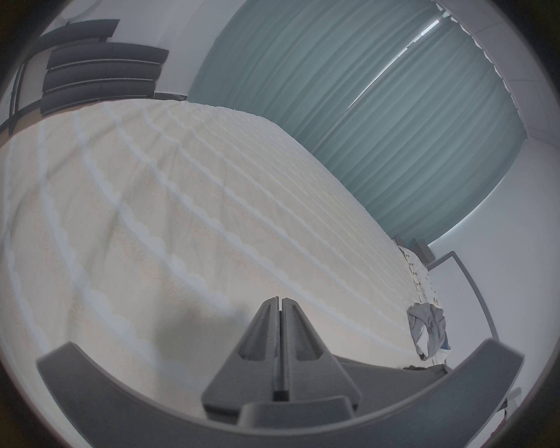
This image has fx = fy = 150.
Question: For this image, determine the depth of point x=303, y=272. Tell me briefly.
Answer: 24.2cm or so.

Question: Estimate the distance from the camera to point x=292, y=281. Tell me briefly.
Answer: About 21.8cm.

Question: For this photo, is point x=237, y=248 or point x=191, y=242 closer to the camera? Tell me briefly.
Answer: Point x=191, y=242.

